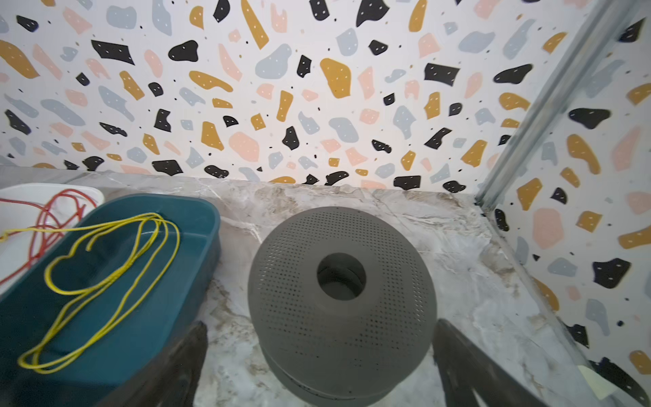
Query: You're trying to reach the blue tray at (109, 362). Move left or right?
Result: Left.
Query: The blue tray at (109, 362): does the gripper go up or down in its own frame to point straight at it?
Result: Down.
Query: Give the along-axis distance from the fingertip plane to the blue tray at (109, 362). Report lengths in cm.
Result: Roughly 8.0 cm.
